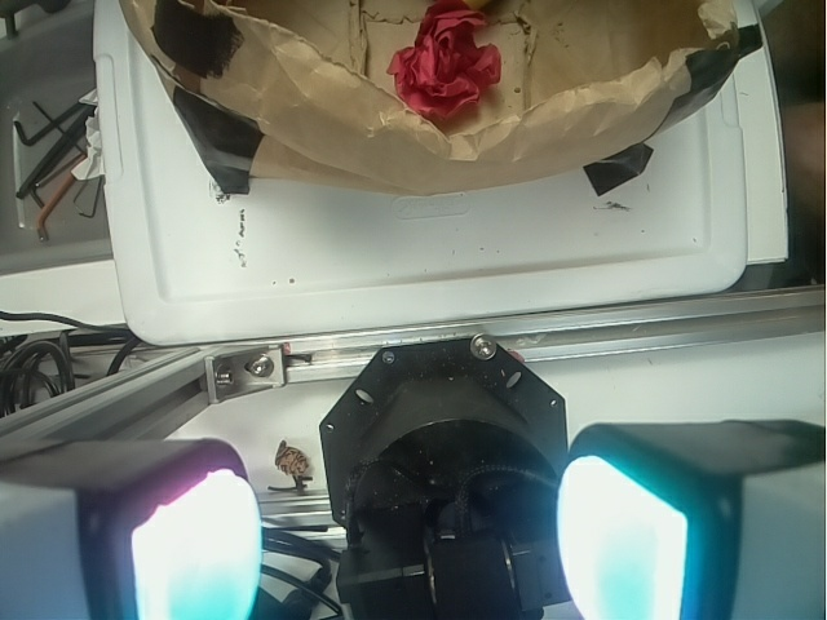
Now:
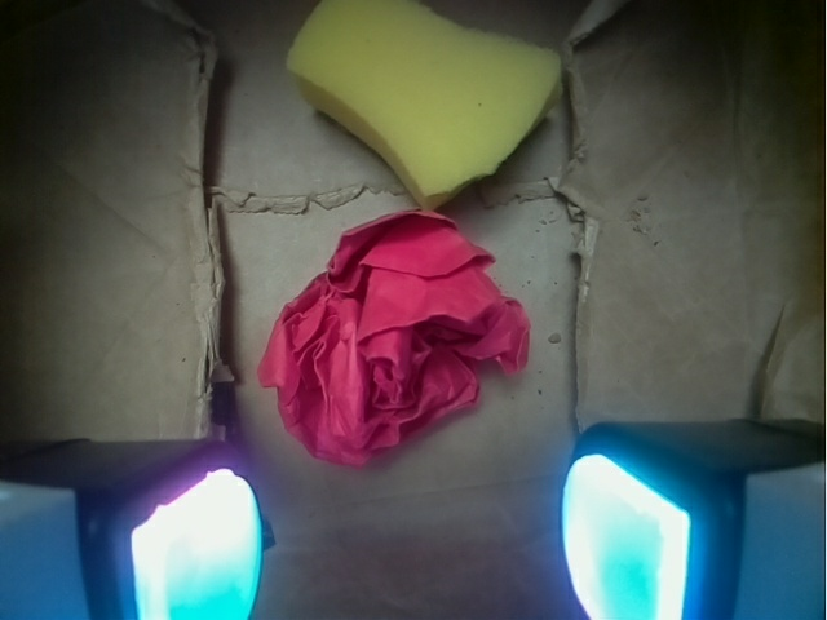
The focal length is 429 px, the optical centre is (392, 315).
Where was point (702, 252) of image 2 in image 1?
[589, 51]
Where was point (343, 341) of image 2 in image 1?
[425, 49]
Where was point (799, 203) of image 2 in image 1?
[637, 25]
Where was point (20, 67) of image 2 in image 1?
out of view
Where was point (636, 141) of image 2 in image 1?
out of view
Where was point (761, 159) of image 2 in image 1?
[619, 7]
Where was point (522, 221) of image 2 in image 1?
[502, 32]
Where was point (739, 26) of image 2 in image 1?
out of view
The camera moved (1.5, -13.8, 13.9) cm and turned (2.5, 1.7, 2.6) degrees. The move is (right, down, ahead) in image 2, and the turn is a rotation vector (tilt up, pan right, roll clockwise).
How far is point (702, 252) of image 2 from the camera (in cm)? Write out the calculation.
In image 1: (589, 51)
Lens distortion: too large to triangulate
Estimated depth ~ 12.1 cm
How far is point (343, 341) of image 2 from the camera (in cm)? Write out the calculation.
In image 1: (425, 49)
Lens distortion: too large to triangulate
Estimated depth ~ 8.8 cm
